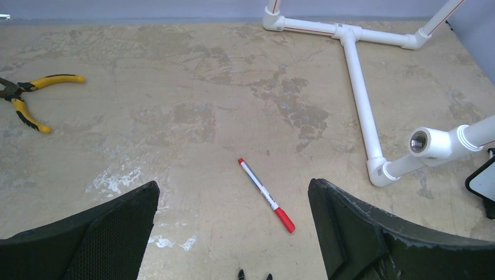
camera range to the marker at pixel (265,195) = 40.0 centimetres
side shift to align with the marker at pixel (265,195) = right 3.1 centimetres
